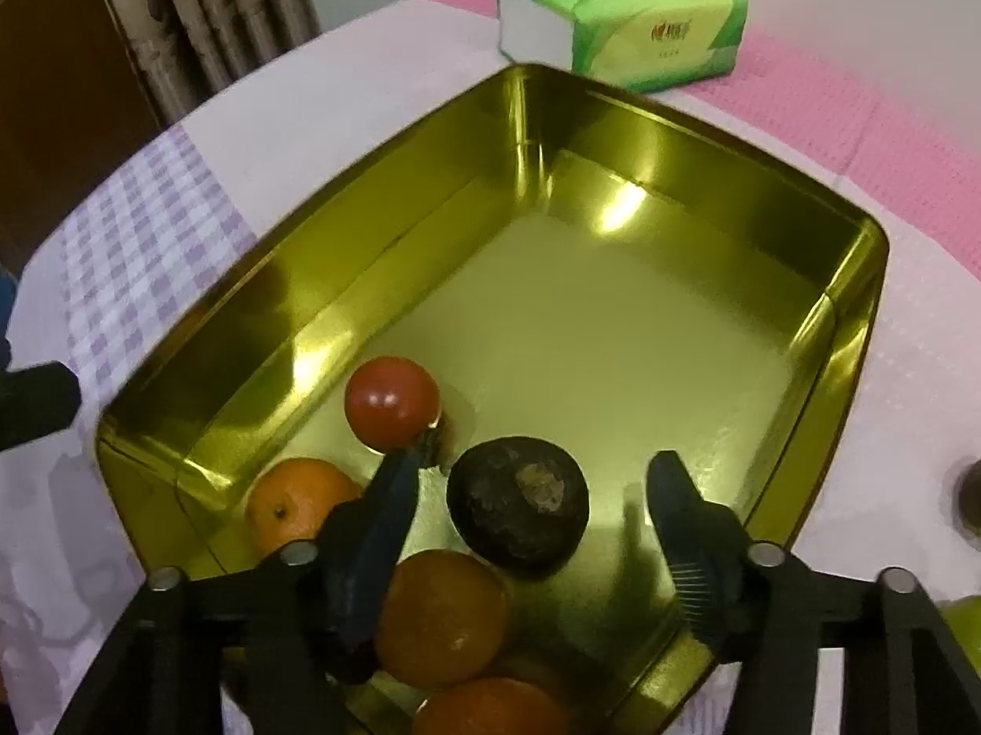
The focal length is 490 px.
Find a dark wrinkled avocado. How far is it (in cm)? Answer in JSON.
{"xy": [517, 494], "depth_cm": 12.0}
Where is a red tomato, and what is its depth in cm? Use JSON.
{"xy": [390, 395], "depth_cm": 13.8}
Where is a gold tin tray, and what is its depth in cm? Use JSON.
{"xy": [608, 277], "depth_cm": 18.7}
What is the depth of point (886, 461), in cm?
14.4
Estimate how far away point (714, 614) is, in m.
0.068
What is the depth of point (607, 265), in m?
0.190
